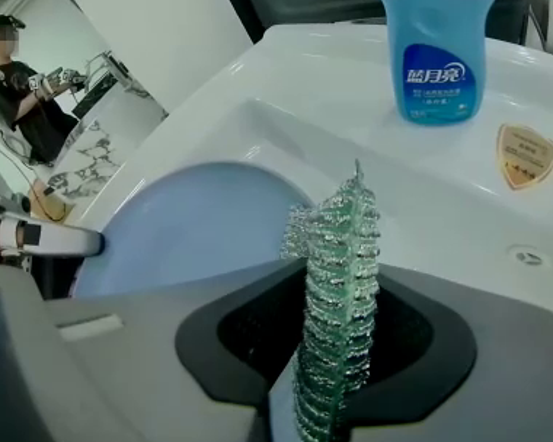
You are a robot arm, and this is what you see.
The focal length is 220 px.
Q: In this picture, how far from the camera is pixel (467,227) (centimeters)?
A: 10.5
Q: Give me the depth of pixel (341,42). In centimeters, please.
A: 15.8
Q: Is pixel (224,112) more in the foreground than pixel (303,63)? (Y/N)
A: N
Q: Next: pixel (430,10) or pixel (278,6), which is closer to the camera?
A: pixel (430,10)
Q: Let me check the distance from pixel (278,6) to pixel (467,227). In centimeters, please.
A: 47.3
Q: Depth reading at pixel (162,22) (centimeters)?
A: 28.5
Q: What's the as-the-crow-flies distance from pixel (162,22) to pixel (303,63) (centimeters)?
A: 31.7
